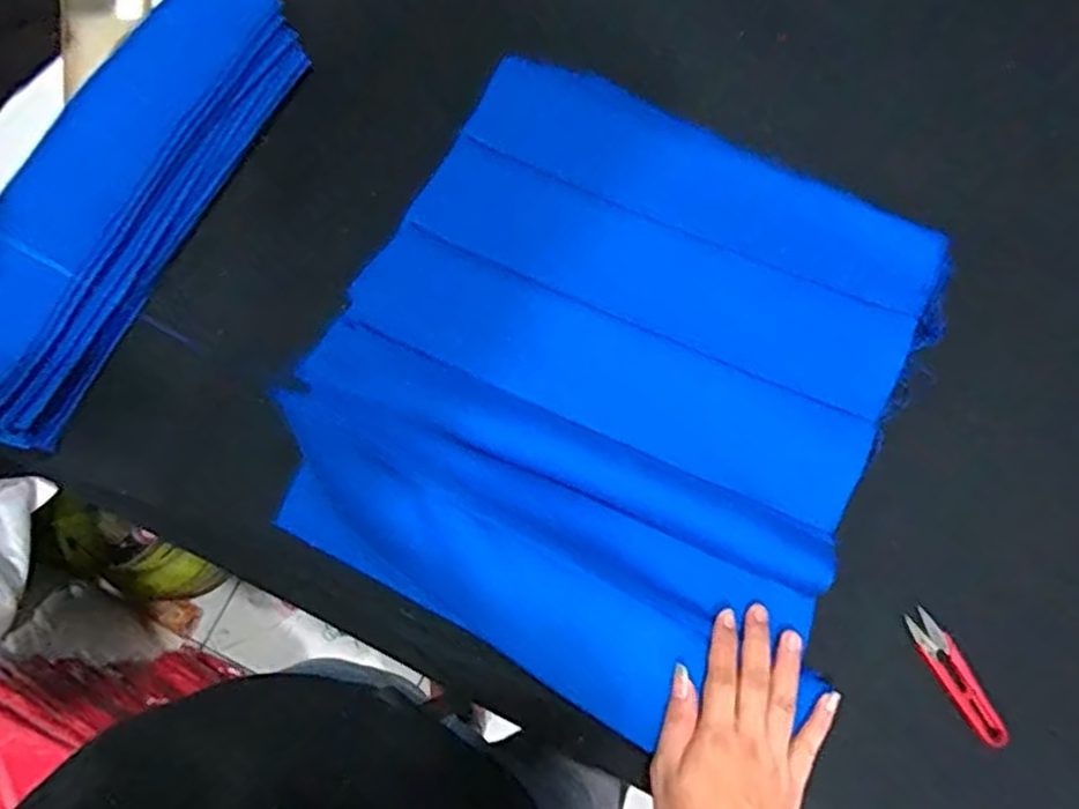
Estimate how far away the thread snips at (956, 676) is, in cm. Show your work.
Edges: (914, 607), (1007, 744)
True size ≈ 12.4 cm
Size in pixels = sqrt((1007 - 914)^2 + (744 - 607)^2) = 166 px
Focal length ≈ 730 px
Distance = focal length * true size / size in pixels = 730 * 12.4 / 166 = 54.5 cm
